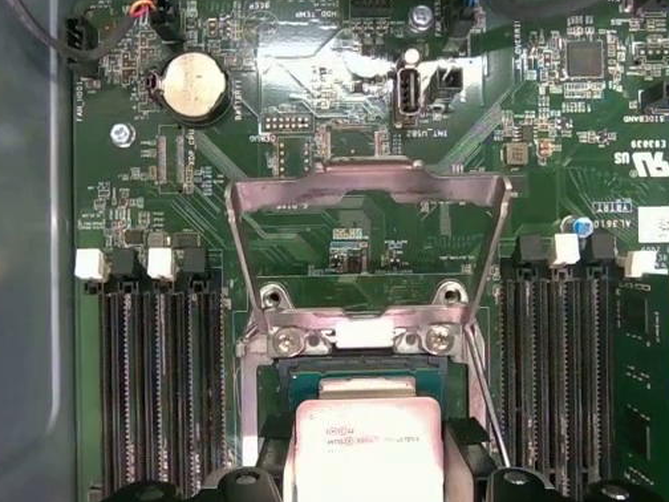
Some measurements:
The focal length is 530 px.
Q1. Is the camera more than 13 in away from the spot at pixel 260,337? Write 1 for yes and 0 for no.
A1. 0

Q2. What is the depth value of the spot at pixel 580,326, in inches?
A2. 6 in.

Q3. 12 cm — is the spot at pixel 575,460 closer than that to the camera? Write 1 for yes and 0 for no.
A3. 0

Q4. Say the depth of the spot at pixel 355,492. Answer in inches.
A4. The depth is 6 in.

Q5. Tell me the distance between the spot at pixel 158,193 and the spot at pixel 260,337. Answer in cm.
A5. Looks like 6 cm.

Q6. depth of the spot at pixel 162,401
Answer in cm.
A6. The camera is 17 cm from the spot at pixel 162,401.

